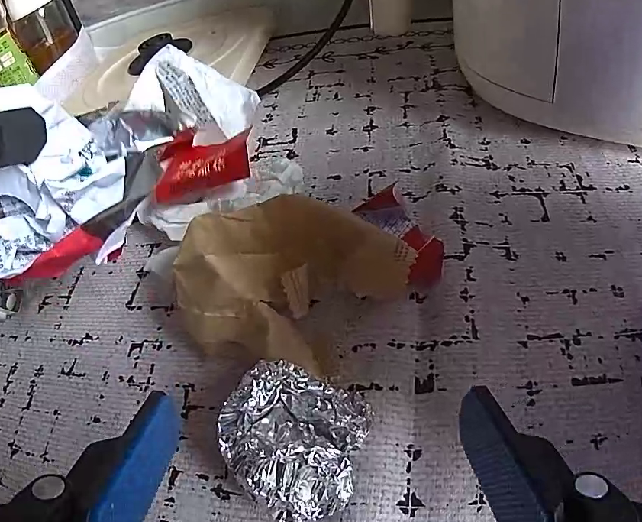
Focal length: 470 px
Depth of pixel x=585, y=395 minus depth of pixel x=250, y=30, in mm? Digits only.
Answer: -197
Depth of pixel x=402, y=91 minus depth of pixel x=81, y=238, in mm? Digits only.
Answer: 139
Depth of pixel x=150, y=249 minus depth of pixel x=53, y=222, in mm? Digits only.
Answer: 94
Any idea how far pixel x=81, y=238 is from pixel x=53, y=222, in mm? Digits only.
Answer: 12
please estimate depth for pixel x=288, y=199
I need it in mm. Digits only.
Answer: 179
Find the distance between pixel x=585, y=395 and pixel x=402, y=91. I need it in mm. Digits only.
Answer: 217
